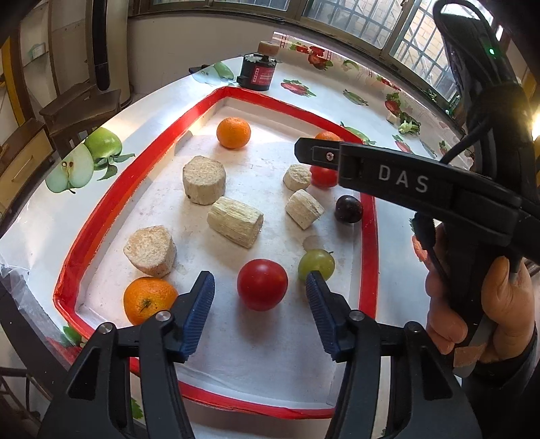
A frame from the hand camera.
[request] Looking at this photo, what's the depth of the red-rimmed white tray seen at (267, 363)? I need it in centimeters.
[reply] 11.4
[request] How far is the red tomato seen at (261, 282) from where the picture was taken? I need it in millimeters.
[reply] 114
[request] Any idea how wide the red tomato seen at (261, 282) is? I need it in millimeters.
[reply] 30
